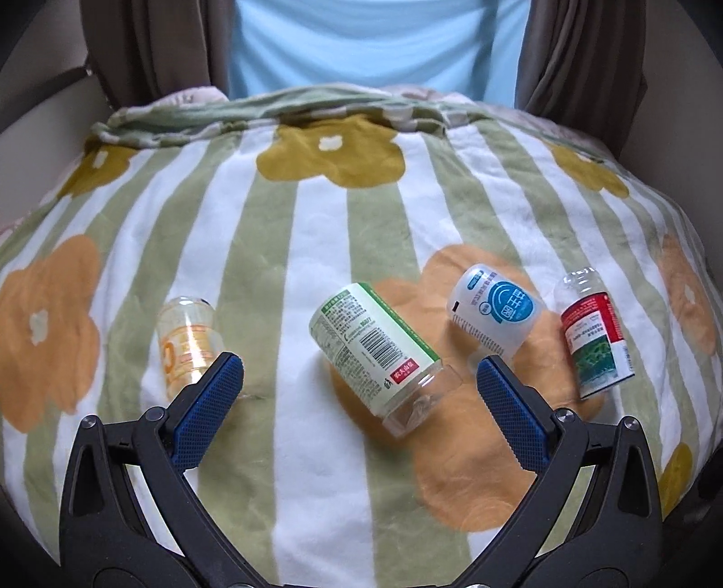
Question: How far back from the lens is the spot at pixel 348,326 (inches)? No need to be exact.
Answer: 7 inches

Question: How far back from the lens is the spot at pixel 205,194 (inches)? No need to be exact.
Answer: 14 inches

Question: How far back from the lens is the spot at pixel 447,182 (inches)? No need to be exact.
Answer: 16 inches

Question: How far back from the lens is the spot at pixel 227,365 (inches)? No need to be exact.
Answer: 4 inches

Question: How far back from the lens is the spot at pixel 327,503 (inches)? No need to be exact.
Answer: 6 inches

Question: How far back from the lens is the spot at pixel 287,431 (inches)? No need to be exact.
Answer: 7 inches

